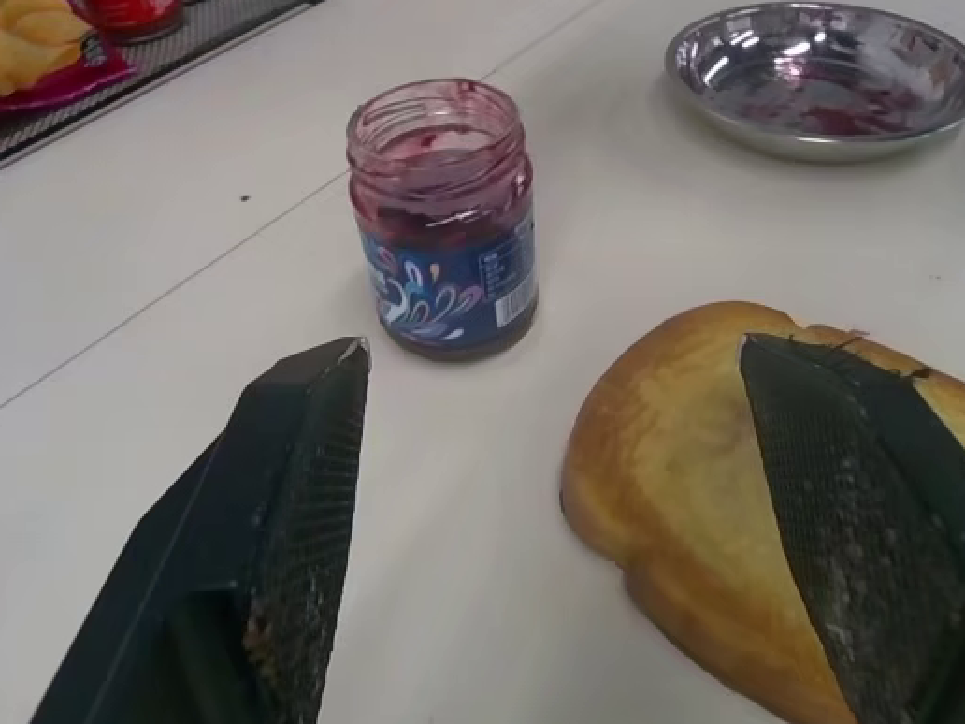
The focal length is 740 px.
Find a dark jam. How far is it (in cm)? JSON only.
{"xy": [472, 264], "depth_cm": 21.9}
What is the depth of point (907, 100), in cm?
34.0
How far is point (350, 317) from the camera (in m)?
0.270
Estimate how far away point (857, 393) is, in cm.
7.6
